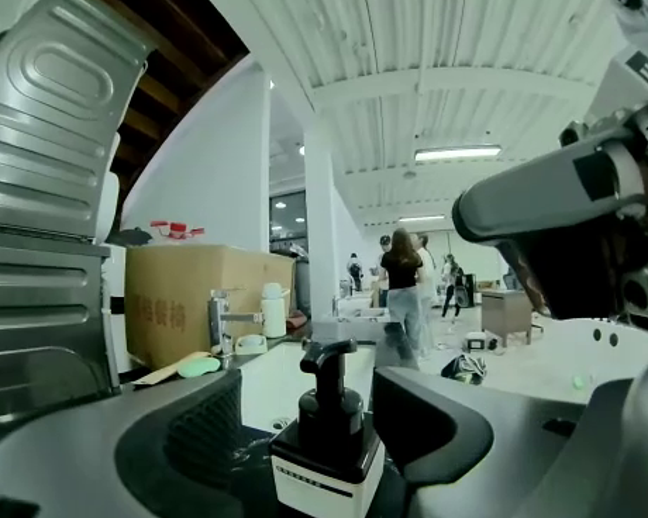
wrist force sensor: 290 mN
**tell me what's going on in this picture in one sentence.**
a robot gripper is holding a black and white pump-top container near a white sink, with a few people standing around in a big bright room behind it.

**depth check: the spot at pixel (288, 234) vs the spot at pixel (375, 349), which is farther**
The spot at pixel (288, 234)

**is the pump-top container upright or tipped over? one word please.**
upright

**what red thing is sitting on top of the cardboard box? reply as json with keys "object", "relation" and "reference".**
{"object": "red-capped item", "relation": "on top of", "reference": "cardboard box"}

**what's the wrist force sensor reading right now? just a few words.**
it reads 290 mN

